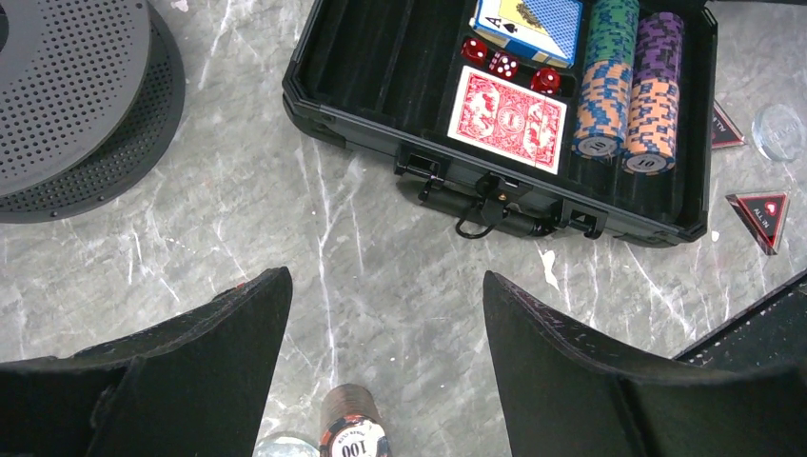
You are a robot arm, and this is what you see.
how far r the fingers from the red deck at <507, 120>
a) 42.7 centimetres
b) 21.0 centimetres
Answer: b
how much do we shift the wrist sideways to center the fingers on the blue deck at <528, 23>
a) right: 10.6 centimetres
b) left: 10.6 centimetres
Answer: a
How far ahead of the fingertips, along the approach axis, is the blue deck at <528, 23>?
a) 72.9 centimetres
b) 26.2 centimetres
c) 43.7 centimetres
Answer: b
